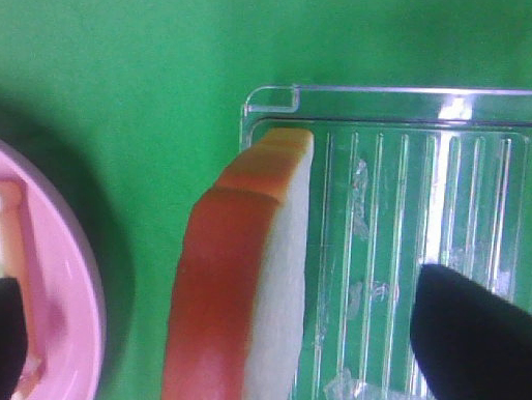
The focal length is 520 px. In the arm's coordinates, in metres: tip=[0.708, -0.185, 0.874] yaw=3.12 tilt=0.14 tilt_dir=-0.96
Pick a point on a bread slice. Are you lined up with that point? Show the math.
Bread slice: at (235, 333)
Spot straight below the gripper: (212, 309)
Gap right in the picture ≈ 0.006 m
Gap up in the picture ≈ -0.002 m
Picture right, in the arm's axes = (cos(yaw), sin(yaw)) = (cos(3.12), sin(3.12)) = (-1.000, 0.022)
Picture up, in the arm's axes = (-sin(yaw), cos(yaw)) = (-0.022, -1.000)
Move = gap right × picture right + gap up × picture up = 0.006 × (-1.000, 0.022) + (-0.002) × (-0.022, -1.000) = (-0.006, 0.002) m
Goal = tip + move = (0.708, -0.185) + (-0.006, 0.002) = (0.702, -0.183) m
Length of the move = √((-0.006)² + 0.002²) = 0.006 m
Lined up (within 0.02 m)? 0.006 < 0.02, so yes
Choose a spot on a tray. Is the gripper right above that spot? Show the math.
Tray: at (429, 174)
Spot straight below the gripper: (212, 309)
Gap right in the picture ≈ 0.092 m
Gap up in the picture ≈ 0.002 m
Picture right, in the arm's axes = (cos(yaw), sin(yaw)) = (cos(3.12), sin(3.12)) = (-1.000, 0.022)
Picture up, in the arm's axes = (-sin(yaw), cos(yaw)) = (-0.022, -1.000)
Move = gap right × picture right + gap up × picture up = 0.092 × (-1.000, 0.022) + 0.002 × (-0.022, -1.000) = (-0.092, 0.000) m
Goal = tip + move = (0.708, -0.185) + (-0.092, 0.000) = (0.616, -0.185) m
Length of the move = √((-0.092)² + 0.000²) = 0.092 m
Lined up (within 0.02 m)? 0.092 ≥ 0.02, so no
